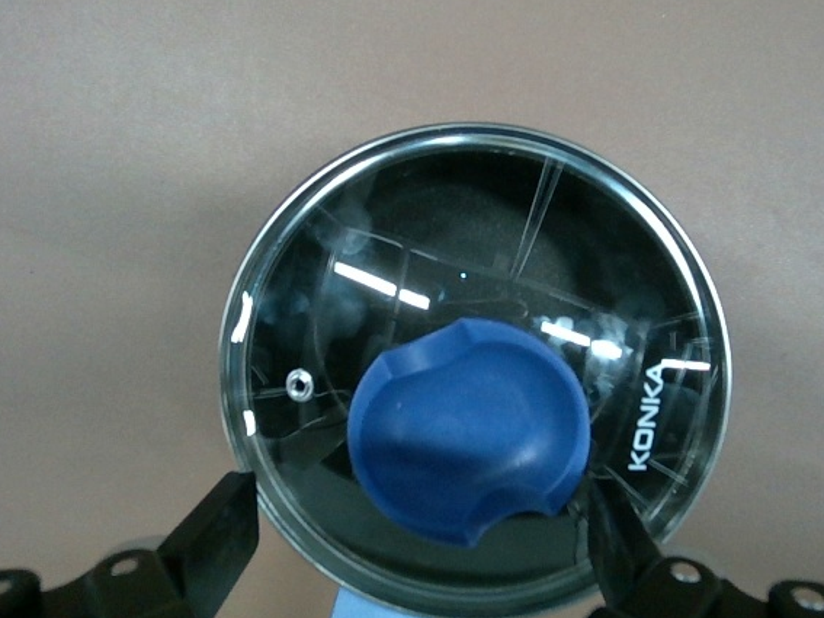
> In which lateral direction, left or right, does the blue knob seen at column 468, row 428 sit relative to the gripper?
right
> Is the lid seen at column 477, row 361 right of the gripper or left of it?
right
